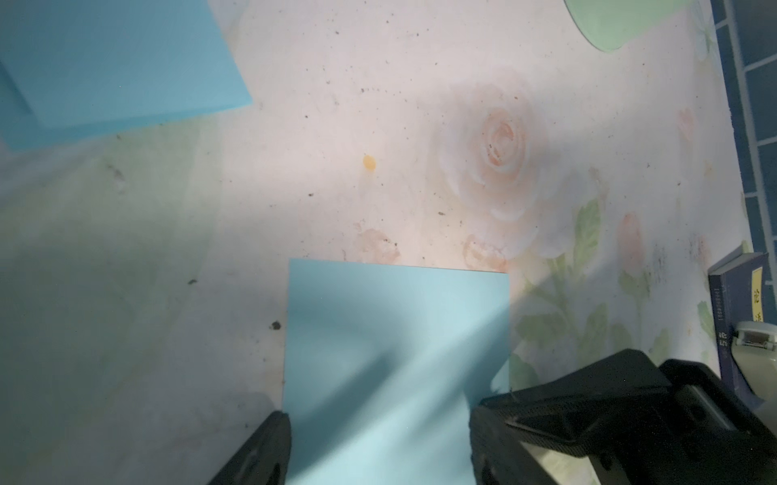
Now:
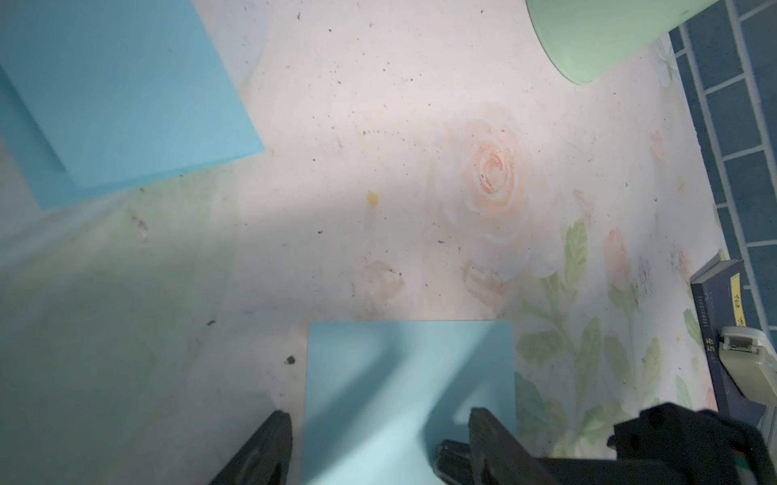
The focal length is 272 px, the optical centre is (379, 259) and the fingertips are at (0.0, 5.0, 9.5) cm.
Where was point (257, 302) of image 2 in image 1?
[242, 264]
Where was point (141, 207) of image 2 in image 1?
[117, 156]
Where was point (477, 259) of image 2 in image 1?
[479, 234]
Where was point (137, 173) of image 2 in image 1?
[110, 117]
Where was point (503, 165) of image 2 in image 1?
[514, 135]
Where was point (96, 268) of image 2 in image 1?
[70, 217]
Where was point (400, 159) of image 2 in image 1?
[401, 122]
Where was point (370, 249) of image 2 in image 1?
[365, 216]
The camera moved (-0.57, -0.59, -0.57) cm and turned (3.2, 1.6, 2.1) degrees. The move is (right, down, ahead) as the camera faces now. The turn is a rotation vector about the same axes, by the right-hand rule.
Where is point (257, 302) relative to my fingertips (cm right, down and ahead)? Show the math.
In image 1: (242, 264)
Lens distortion: small
Corrected for the turn = (242, 264) rotated by (-3.2, -1.6, -2.1) degrees = (232, 285)
Disparity in x = 232 - 257 = -25 px
Pixels from centre = 232 - 379 = -147 px
Depth = (focal length * move right - pixels from centre * move ahead) / disparity = (272 * (-0.57) - (-147) * (-0.57)) / (-25) = (-155.04 - 83.79) / (-25) = -238.83 / (-25) = 9.6 cm
Right of the camera = (x - centre x) * depth / focal length = (257 - 379) * 9.6 / 272 = -4.3 cm
Down from the camera = (y - centre y) * depth / focal length = (302 - 259) * 9.6 / 272 = 1.5 cm
From the fingertips = (right, down, depth) - fingertips = (-4.3, 1.5, 9.6) - (0.0, 5.0, 9.5) = (-4.3, -3.5, 0.1) cm
Is that point where the fingertips would close? no
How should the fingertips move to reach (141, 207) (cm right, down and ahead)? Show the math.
In image 1: (117, 156)
Lens distortion: small
Corrected for the turn = (117, 156) rotated by (-3.2, -1.6, -2.1) degrees = (104, 180)
Disparity in x = 104 - 141 = -37 px
Pixels from centre = 104 - 379 = -275 px
Depth = (focal length * move right - pixels from centre * move ahead) / disparity = (272 * (-0.57) - (-275) * (-0.57)) / (-37) = (-155.04 - 156.75) / (-37) = -311.79 / (-37) = 8.4 cm
Right of the camera = (x - centre x) * depth / focal length = (141 - 379) * 8.4 / 272 = -7.4 cm
Down from the camera = (y - centre y) * depth / focal length = (207 - 259) * 8.4 / 272 = -1.6 cm
From the fingertips = (right, down, depth) - fingertips = (-7.4, -1.6, 8.4) - (0.0, 5.0, 9.5) = (-7.4, -6.6, -1.1) cm
Is that point where the fingertips would close? no
